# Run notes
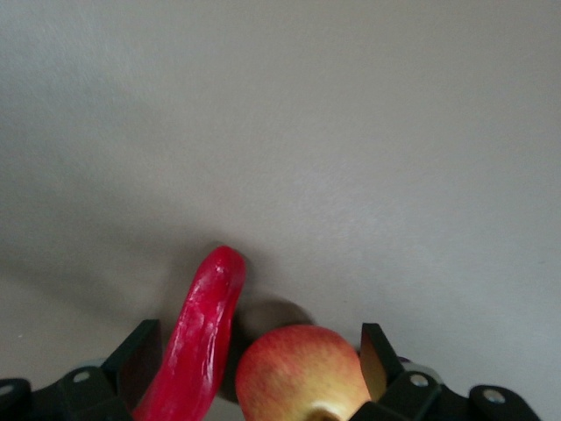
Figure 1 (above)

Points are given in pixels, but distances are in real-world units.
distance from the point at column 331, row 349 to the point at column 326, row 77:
15.7 cm
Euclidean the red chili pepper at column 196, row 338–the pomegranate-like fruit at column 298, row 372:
5.5 cm
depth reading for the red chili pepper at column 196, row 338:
17.8 cm
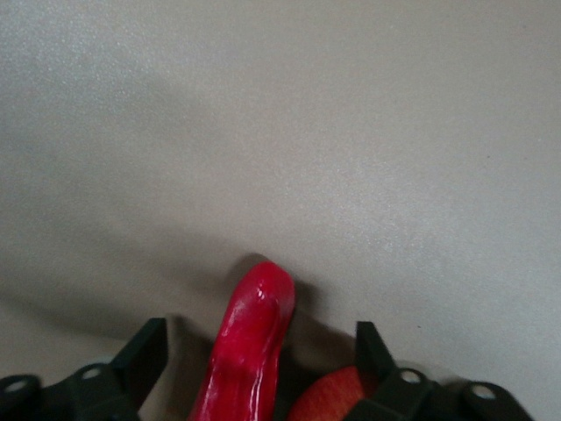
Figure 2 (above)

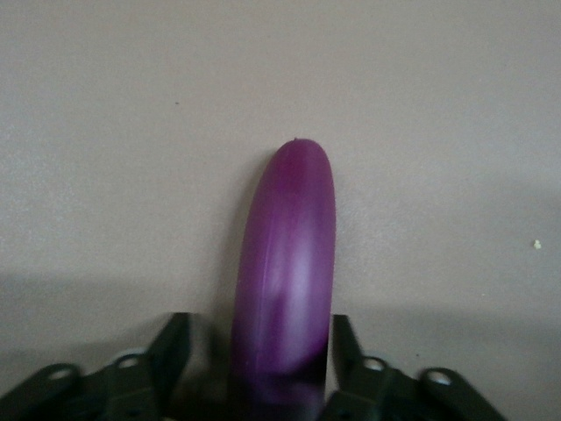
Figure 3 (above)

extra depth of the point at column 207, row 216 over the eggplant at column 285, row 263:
3.5 cm
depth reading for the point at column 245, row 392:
11.9 cm
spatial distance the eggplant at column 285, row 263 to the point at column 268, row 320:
2.1 cm
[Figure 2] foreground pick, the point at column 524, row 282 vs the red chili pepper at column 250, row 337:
The red chili pepper at column 250, row 337
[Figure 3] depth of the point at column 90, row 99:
15.3 cm
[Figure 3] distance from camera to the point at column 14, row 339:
13.5 cm
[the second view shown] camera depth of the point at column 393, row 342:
17.5 cm
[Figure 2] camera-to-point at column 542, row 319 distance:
18.9 cm
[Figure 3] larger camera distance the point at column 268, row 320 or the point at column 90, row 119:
The point at column 90, row 119
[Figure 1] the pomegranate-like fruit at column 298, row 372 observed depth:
17.0 cm
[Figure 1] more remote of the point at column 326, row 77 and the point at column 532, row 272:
The point at column 532, row 272
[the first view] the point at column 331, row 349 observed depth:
18.2 cm
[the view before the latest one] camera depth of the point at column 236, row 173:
14.9 cm
